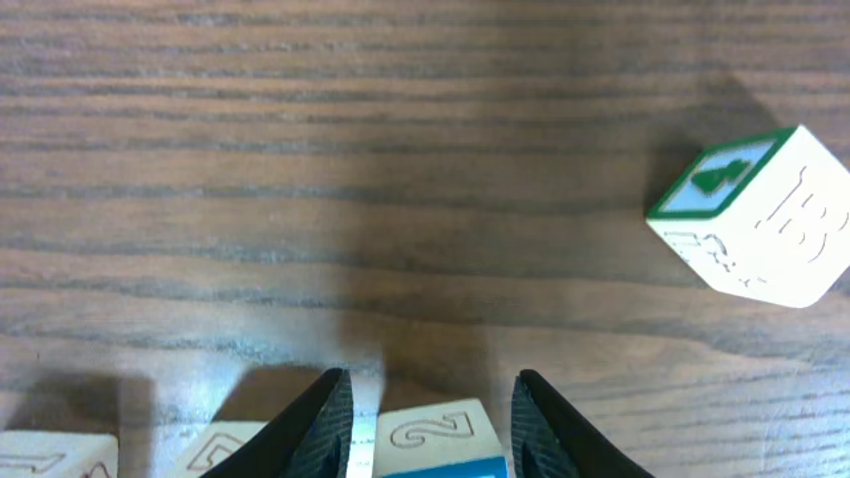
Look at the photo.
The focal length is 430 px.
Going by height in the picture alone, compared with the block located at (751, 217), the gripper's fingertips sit lower.
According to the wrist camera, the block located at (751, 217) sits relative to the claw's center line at 3.5 cm up.
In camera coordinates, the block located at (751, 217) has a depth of 9.5 cm.
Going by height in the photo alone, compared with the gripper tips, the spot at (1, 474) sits lower.
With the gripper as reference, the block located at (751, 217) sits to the right.
